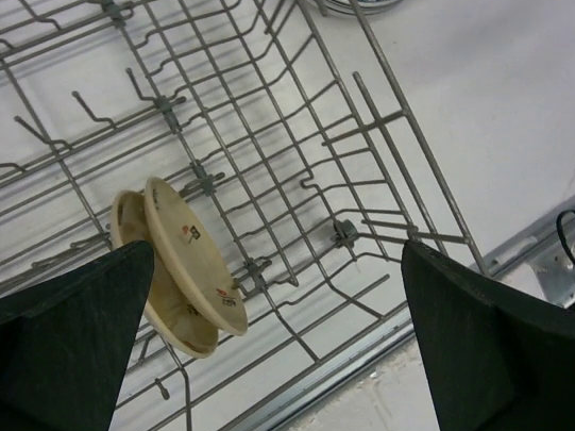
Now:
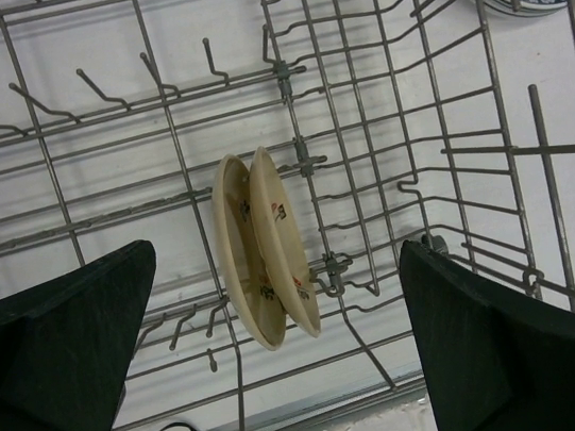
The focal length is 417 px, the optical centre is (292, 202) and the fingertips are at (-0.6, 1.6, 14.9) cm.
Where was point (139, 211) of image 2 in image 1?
[56, 264]
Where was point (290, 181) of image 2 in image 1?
[199, 203]
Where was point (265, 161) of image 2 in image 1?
[157, 189]
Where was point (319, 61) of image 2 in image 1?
[191, 90]
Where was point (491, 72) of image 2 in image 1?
[331, 68]
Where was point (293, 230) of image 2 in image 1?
[211, 247]
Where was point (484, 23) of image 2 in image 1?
[313, 29]
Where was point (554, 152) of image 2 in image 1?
[385, 122]
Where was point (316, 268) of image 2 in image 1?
[240, 276]
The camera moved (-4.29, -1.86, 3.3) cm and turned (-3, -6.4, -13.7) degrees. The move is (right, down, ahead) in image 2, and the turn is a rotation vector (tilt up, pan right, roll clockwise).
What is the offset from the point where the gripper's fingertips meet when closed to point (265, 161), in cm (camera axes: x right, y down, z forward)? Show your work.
Same point in image 1: (157, 189)
Lens distortion: small
Without the rotation = (157, 189) rotated by (3, 6.4, 13.7) degrees = (215, 143)
Disparity in x = 215 − 265 = -50 px
Pixels from centre = 215 − 292 = -77 px
Depth = (focal length × move right − pixels from centre × move ahead) / disparity = (417 × (-4.29) − (-77) × 3.3) / (-50) = (-1788.93 − (-254.1)) / (-50) = -1534.83 / (-50) = 30.7 cm
Right of the camera = (x − centre x) × depth / focal length = (265 − 292) × 30.7 / 417 = -2.0 cm
Down from the camera = (y − centre y) × depth / focal length = (161 − 202) × 30.7 / 417 = -3.0 cm
Offset = (right, down, depth) − fingertips = (-2.0, -3.0, 30.7) − (-0.6, 1.6, 14.9) = (-1.4, -4.6, 15.8) cm
Would the fingertips close on that exact spot? no
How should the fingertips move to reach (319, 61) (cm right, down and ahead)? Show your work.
Same point in image 1: (191, 90)
Lens distortion: small
Without the rotation = (191, 90) rotated by (3, 6.4, 13.7) degrees = (269, 53)
Disparity in x = 269 − 319 = -50 px
Pixels from centre = 269 − 292 = -23 px
Depth = (focal length × move right − pixels from centre × move ahead) / disparity = (417 × (-4.29) − (-23) × 3.3) / (-50) = (-1788.93 − (-75.9)) / (-50) = -1713.03 / (-50) = 34.3 cm
Right of the camera = (x − centre x) × depth / focal length = (319 − 292) × 34.3 / 417 = 2.2 cm
Down from the camera = (y − centre y) × depth / focal length = (61 − 202) × 34.3 / 417 = -11.6 cm
Offset = (right, down, depth) − fingertips = (2.2, -11.6, 34.3) − (-0.6, 1.6, 14.9) = (2.8, -13.2, 19.4) cm
Would the fingertips close on that exact spot? no
